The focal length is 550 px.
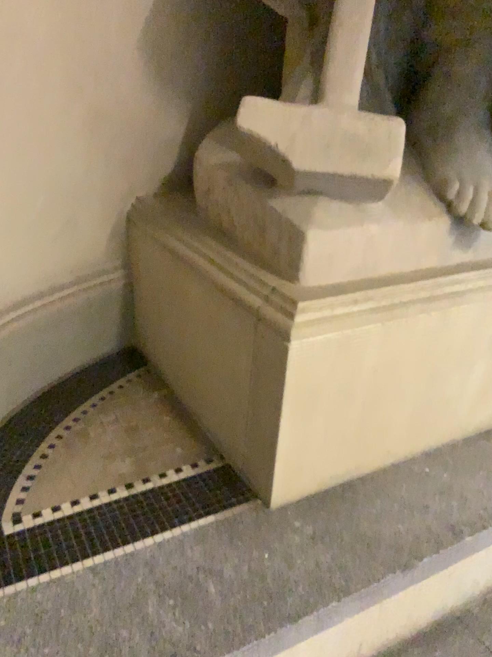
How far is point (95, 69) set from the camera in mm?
1568

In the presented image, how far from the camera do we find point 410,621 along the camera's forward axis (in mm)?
1496

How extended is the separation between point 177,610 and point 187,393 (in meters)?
0.67

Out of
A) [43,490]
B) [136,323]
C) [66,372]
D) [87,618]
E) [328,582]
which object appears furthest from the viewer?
[136,323]

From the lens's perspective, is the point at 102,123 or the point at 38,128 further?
the point at 102,123

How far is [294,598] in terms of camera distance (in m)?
1.07

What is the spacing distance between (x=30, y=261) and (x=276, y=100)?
2.98ft

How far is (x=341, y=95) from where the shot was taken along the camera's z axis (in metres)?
1.15

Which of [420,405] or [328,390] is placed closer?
[328,390]

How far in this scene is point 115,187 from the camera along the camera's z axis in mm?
1763

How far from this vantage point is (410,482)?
4.58 ft

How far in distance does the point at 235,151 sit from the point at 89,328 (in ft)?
2.49

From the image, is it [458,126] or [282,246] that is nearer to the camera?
[282,246]

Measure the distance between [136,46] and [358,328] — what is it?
112 cm

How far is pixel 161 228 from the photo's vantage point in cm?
163

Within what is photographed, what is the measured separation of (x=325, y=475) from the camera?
135 cm

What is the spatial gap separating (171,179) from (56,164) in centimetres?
45

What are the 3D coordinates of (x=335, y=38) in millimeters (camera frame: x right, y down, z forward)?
(190, -616, 1180)

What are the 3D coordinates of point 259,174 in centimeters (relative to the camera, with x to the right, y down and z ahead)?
(3, -37, 135)

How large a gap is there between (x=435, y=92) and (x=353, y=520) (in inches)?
41.4

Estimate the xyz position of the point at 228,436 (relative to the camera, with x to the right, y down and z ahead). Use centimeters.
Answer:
(-5, 28, 141)

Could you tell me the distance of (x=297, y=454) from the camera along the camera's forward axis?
1.26 meters

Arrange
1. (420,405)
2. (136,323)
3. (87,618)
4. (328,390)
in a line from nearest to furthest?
(87,618) < (328,390) < (420,405) < (136,323)
